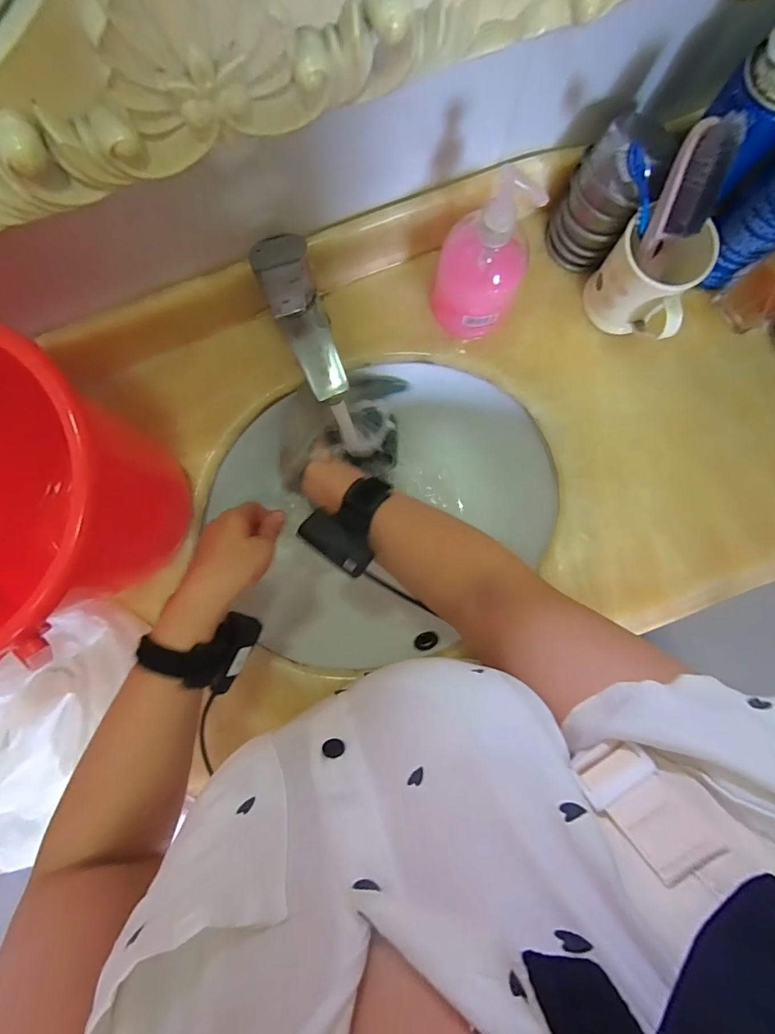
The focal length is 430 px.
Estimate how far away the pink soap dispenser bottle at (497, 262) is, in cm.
41.2
